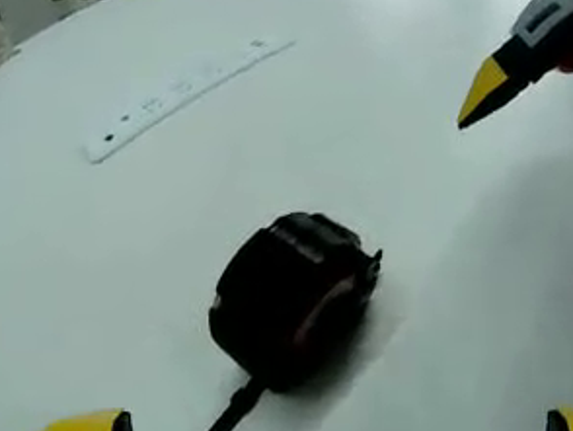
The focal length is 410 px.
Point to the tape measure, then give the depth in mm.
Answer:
(293, 291), 169 mm

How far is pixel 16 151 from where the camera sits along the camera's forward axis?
419 mm

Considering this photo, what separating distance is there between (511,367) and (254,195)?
0.724 ft

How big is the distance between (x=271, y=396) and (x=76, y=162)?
30.5cm

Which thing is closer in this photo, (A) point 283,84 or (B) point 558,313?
(B) point 558,313

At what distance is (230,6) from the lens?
0.639 meters

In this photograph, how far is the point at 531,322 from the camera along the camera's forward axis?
22.1 centimetres

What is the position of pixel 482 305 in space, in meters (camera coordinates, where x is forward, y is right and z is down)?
(0.236, 0.122, 0.058)

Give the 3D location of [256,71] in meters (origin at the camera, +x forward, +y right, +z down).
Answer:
(0.461, -0.039, -0.166)

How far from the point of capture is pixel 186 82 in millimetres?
461

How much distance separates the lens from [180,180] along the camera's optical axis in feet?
1.129

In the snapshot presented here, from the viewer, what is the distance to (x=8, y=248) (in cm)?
31.5

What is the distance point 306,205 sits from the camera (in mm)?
309

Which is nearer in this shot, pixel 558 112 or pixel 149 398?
pixel 149 398

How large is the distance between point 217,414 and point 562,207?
29.6 cm

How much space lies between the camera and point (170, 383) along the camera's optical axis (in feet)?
0.744

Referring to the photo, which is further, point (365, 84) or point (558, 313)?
point (365, 84)

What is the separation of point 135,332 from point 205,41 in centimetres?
42.6
